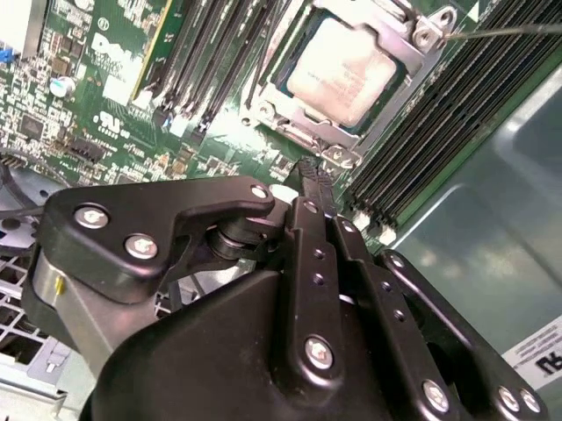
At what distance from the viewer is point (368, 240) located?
0.767 feet

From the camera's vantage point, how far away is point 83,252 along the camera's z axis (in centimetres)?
6.5

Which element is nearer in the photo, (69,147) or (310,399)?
(310,399)

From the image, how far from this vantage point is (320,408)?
60 millimetres

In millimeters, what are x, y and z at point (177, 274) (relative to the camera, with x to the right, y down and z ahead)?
(-28, 18, 97)

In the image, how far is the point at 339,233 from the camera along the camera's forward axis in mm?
119

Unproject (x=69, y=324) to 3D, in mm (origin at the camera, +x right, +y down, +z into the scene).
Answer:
(-43, 24, 70)

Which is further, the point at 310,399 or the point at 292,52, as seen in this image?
the point at 292,52

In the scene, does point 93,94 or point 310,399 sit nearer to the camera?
point 310,399

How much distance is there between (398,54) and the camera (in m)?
0.17

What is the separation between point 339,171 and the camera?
20.5cm

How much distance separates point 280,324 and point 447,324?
5.7 cm

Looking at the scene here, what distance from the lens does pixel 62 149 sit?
7.96 inches

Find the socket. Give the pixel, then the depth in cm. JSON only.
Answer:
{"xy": [302, 132], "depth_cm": 18.8}

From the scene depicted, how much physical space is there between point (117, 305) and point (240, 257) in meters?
0.05

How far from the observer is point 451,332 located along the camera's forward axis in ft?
0.32

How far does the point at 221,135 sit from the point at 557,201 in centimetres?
16.2

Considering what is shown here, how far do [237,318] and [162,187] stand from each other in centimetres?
4.2
